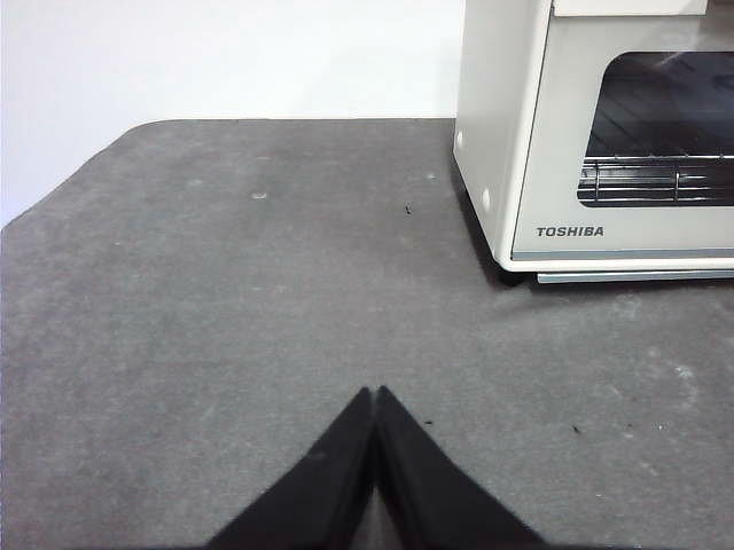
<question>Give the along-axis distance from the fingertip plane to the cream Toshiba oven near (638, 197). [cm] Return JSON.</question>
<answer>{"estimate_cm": 20.8}</answer>
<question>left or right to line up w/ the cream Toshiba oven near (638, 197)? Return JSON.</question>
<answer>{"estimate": "right"}</answer>
